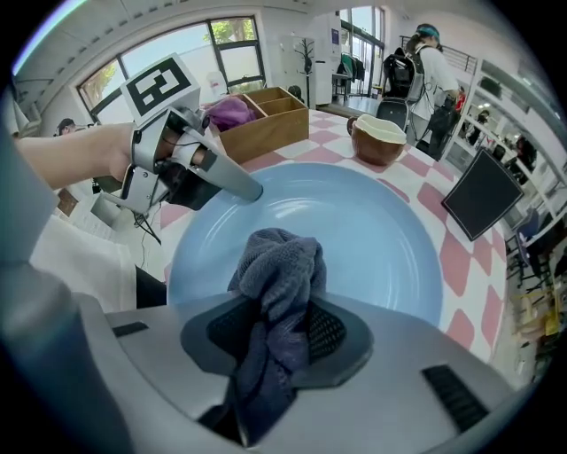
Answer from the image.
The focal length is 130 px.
Q: i need the depth for the surface at <367, 288>
Use cm.
A: 10.4 cm.
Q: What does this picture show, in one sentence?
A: A wrist-camera view of a gripper holding a cloth above a plate on a checkered table, with a second gripper reaching in from the left.
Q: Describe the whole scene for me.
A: A gripper in the foreground holds a dark blue cloth over a large light blue plate on a pink and white checkered table. A second gripper with a black and white marker reaches in from the left, near a wooden box with purple cloth in it, and a brown cup-like vessel sits behind the plate. The background is a bright room with windows, shelving and a person wearing a head covering or band.
Q: camera distance: the surface at <337, 132> less than the surface at <381, 186>? (yes/no)
A: No.
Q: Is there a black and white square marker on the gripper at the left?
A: Yes, a black and white marker is mounted on it.
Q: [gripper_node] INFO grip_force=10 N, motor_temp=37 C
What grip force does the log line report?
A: The log reports a grip force of 10 N.
Q: Between the surface at <368, 186> and the surface at <331, 129>, which is nearer the lens?
A: The surface at <368, 186>.
